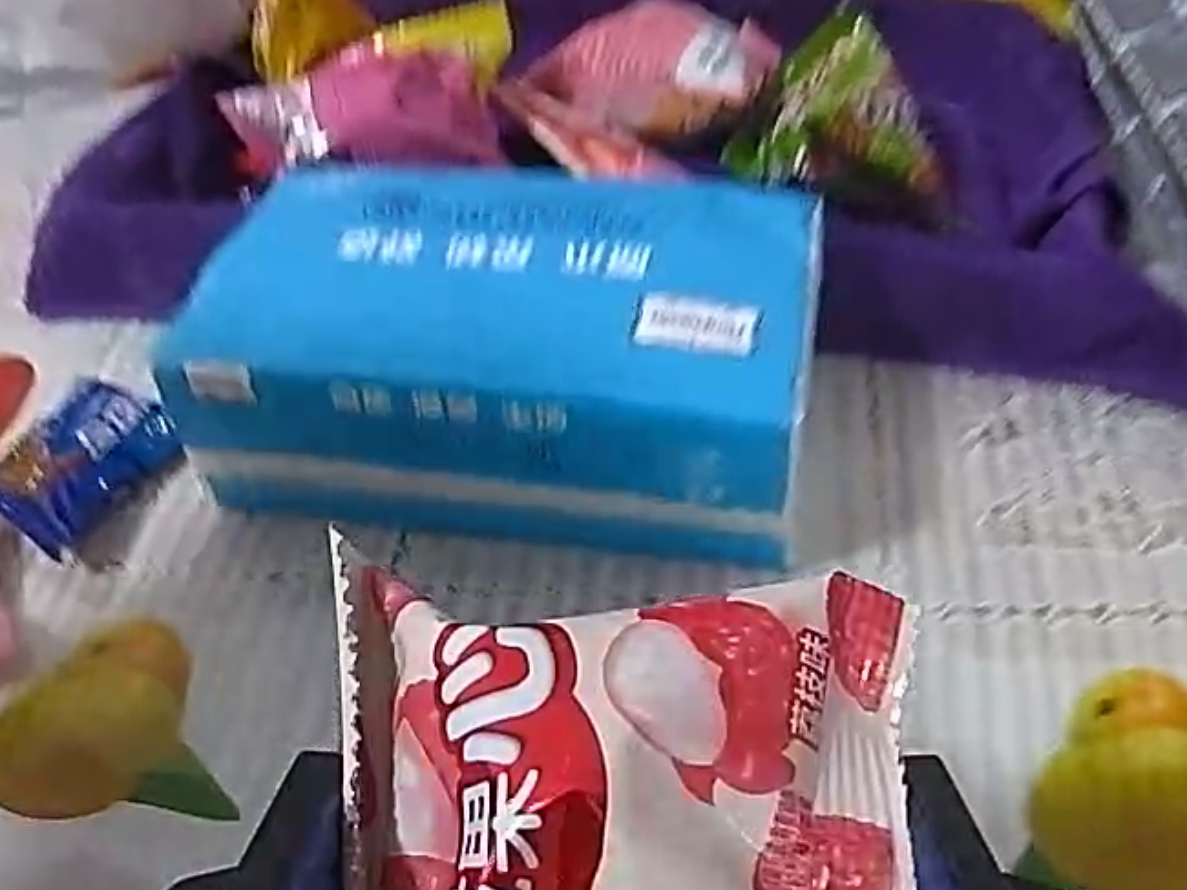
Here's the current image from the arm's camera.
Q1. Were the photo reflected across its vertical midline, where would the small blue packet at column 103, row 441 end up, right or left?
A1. right

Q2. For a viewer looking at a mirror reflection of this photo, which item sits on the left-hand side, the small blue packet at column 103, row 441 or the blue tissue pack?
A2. the blue tissue pack

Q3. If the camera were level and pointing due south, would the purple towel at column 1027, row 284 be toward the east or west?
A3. west

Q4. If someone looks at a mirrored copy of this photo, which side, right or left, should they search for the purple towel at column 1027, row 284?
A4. left

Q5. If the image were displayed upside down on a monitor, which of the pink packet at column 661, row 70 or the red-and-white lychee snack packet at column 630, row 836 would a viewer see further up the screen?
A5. the red-and-white lychee snack packet

